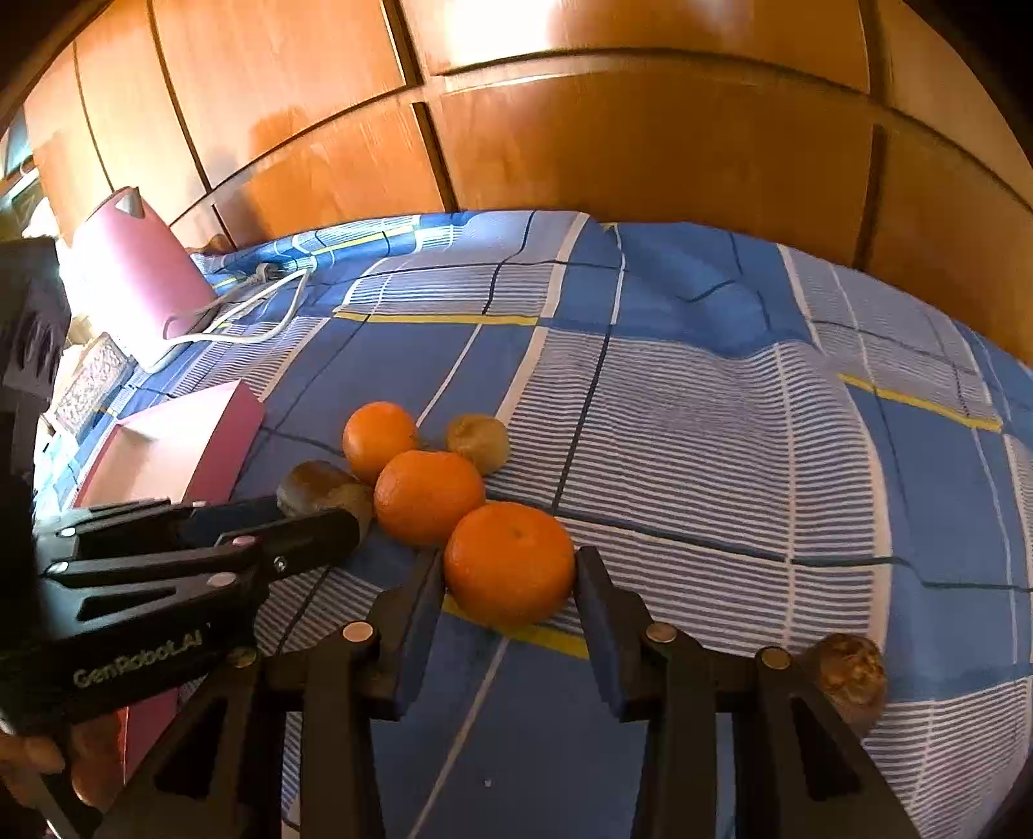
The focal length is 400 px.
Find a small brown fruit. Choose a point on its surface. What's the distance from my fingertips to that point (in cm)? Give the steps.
Where the fingertips would meet: at (510, 559), depth ~ 12.9 cm
Small brown fruit: at (478, 438), depth ~ 15.1 cm
Ahead = object depth - fingertip depth = 15.1 - 12.9 = 2.2 cm
Right of the fingertips ~ -1.2 cm
Down from the fingertips ~ -4.1 cm
Straight-line distance = sqrt(ahead**2 + right**2 + down**2) = sqrt(2.2**2 + (-1.2)**2 + (-4.1)**2) = 4.8 cm
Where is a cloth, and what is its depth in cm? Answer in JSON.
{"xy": [783, 450], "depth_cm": 13.9}
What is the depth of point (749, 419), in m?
0.153
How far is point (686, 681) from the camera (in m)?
0.061
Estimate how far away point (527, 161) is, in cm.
27.4
